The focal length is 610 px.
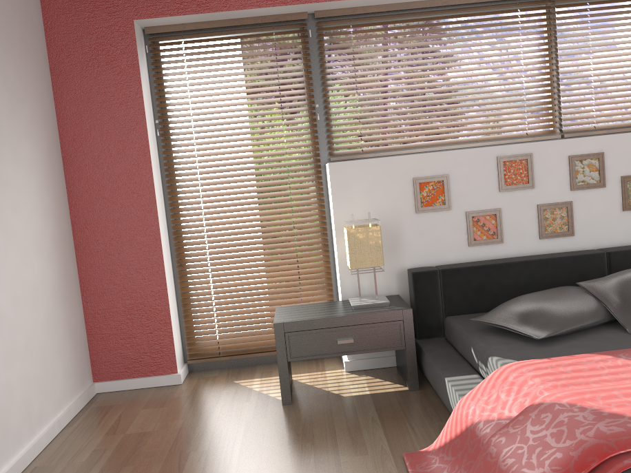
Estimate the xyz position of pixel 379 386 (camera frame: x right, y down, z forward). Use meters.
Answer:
(0.34, 0.79, 3.21)

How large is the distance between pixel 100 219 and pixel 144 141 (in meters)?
0.52

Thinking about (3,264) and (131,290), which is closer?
(3,264)

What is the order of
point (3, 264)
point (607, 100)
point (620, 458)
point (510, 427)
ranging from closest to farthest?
point (620, 458) → point (510, 427) → point (3, 264) → point (607, 100)

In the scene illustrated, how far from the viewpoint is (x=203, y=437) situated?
9.10ft

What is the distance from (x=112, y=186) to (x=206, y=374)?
1.26 meters

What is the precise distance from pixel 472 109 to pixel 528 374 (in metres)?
1.98

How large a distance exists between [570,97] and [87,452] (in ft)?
11.0

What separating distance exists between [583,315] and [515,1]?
2.00 metres

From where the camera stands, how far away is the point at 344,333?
307cm

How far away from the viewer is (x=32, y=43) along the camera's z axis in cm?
323

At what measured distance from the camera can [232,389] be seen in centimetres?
341

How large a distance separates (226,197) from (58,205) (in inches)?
37.2

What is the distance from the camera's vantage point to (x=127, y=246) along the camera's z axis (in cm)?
353

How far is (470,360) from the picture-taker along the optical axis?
285cm

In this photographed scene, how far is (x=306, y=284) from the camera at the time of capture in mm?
3756

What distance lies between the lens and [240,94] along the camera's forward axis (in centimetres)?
371

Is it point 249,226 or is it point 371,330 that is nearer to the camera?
point 371,330

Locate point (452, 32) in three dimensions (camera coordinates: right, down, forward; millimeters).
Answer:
(830, -1238, 3721)

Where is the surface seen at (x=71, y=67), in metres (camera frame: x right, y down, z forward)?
(-1.37, -0.95, 3.43)

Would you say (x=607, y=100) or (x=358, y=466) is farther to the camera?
(x=607, y=100)

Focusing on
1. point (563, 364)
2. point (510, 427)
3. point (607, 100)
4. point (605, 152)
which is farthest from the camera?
point (607, 100)

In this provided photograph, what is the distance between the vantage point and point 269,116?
3727 mm
